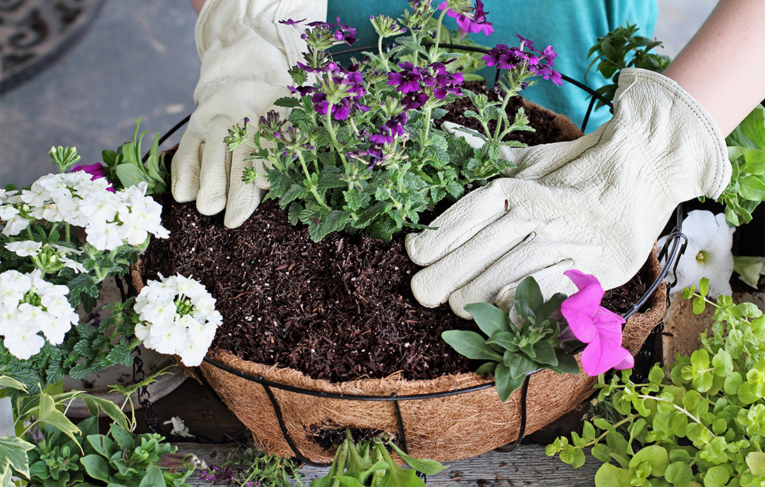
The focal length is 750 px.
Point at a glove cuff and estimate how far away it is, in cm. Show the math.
Location: (683, 131)
Opposite edges: (635, 68), (729, 180)
Size in the image = √((729 − 635)² + (180 − 68)²) = 146 px
True size ≈ 9.4 cm
Depth = focal length × true size / size in the image = 750 × 9.4 / 146 = 48.3 cm
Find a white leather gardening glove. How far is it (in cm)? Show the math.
Location: (576, 202)
Opposite edges: (413, 291), (713, 122)
Size in the image = √((713 − 413)² + (291 − 122)²) = 344 px
True size ≈ 22.6 cm
Depth = focal length × true size / size in the image = 750 × 22.6 / 344 = 49.3 cm
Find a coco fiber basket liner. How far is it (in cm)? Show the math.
Location: (416, 417)
Opposite edges: (236, 413), (638, 348)
Size in the image = √((638 − 236)² + (413 − 348)²) = 407 px
True size ≈ 25.3 cm
Depth = focal length × true size / size in the image = 750 × 25.3 / 407 = 46.6 cm
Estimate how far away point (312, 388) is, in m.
0.438
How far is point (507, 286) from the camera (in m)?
0.469
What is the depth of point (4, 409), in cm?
45.5
